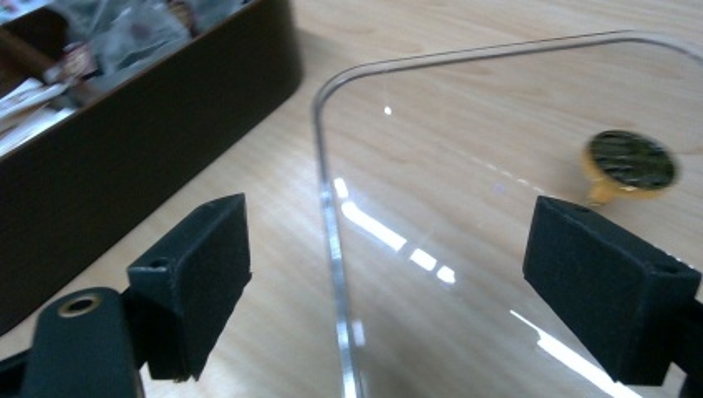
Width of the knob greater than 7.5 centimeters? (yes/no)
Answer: no
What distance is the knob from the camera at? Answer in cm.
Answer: 14.2
